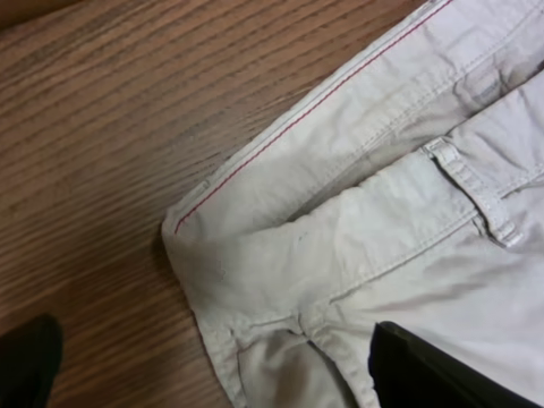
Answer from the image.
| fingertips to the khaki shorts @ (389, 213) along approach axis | 79 mm |
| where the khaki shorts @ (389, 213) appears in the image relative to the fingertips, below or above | above |
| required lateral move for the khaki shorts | right |
